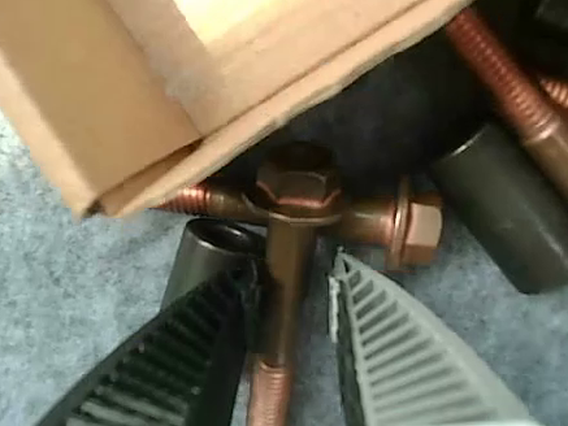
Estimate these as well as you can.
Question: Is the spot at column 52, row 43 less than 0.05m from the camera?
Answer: no

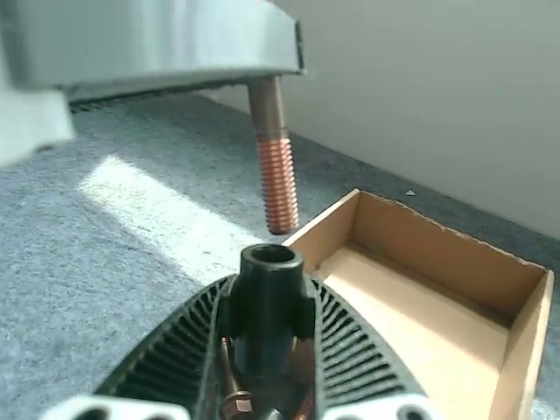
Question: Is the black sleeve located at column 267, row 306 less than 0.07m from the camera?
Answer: no

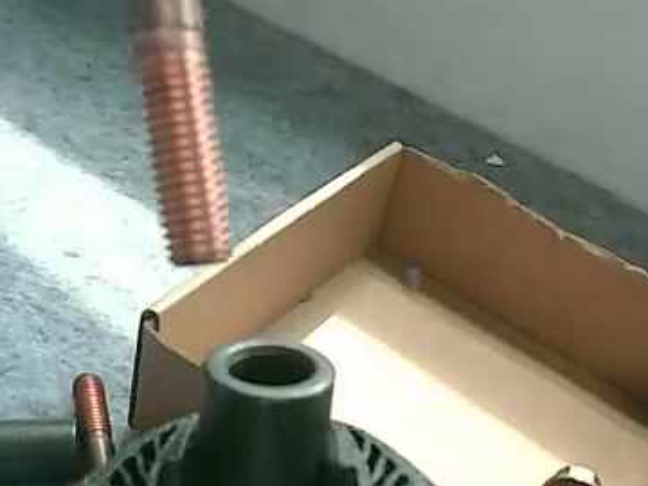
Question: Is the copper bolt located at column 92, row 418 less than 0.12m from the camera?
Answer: no

